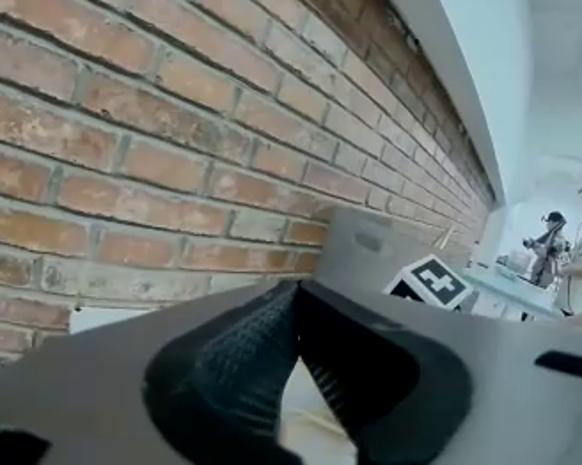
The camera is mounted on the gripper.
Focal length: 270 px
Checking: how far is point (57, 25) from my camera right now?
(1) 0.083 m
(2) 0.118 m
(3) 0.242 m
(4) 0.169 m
(4)

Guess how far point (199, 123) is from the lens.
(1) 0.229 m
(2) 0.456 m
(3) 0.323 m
(3)

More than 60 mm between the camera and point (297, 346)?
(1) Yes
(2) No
(1)

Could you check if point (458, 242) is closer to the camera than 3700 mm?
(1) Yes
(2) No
(1)

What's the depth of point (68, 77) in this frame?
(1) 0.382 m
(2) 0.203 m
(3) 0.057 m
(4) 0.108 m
(2)

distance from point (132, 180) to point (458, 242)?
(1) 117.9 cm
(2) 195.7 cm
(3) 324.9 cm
(2)

